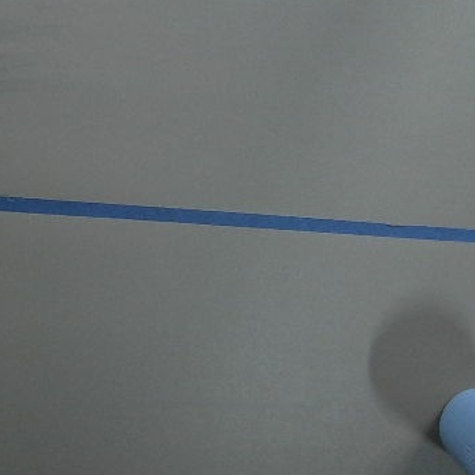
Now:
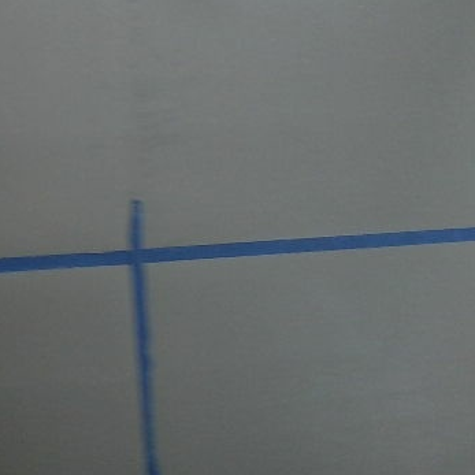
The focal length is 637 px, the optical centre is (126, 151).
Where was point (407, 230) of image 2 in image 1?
[255, 215]
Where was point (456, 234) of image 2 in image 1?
[304, 227]
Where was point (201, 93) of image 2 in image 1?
[63, 43]
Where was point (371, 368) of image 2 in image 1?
[197, 349]
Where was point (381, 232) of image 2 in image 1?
[228, 213]
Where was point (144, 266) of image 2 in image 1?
out of view
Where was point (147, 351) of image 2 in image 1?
out of view
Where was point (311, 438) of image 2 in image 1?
[124, 412]
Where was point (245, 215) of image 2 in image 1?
[90, 176]
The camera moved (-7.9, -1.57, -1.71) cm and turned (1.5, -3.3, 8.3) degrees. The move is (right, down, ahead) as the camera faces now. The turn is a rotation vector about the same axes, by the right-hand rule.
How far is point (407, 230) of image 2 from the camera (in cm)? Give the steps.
In image 1: (255, 215)
Lens distortion: small
Without the rotation = (255, 215) rotated by (-1.5, 3.3, -8.3) degrees = (303, 211)
Shift in x = 303 - 407 = -104 px
Pixels from centre = 303 - 126 = 177 px
Depth = (focal length × move right - pixels from centre × move ahead) / shift = (637 × (-7.9) - 177 × (-1.71)) / (-104) = (-5032.3 - (-302.67)) / (-104) = -4729.63 / (-104) = 45.5 cm
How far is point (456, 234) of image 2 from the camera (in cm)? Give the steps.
In image 1: (304, 227)
Lens distortion: small
Without the rotation = (304, 227) rotated by (-1.5, 3.3, -8.3) degrees = (355, 216)
Shift in x = 355 - 456 = -101 px
Pixels from centre = 355 - 126 = 229 px
Depth = (focal length × move right - pixels from centre × move ahead) / shift = (637 × (-7.9) - 229 × (-1.71)) / (-101) = (-5032.3 - (-391.59)) / (-101) = -4640.71 / (-101) = 45.9 cm
